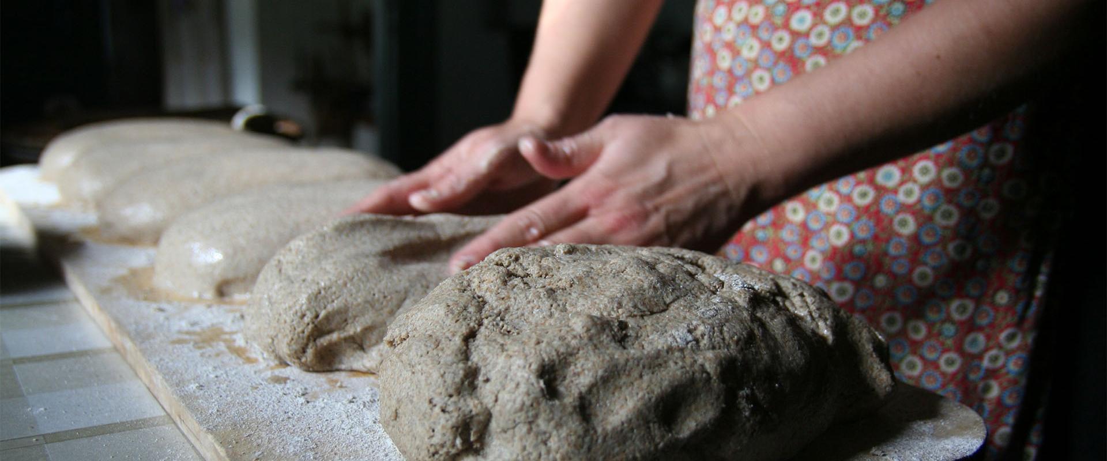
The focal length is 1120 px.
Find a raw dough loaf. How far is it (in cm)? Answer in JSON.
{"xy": [218, 181], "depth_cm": 94.2}
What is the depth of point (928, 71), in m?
0.632
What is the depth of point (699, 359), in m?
0.503
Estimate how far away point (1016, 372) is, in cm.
78.3
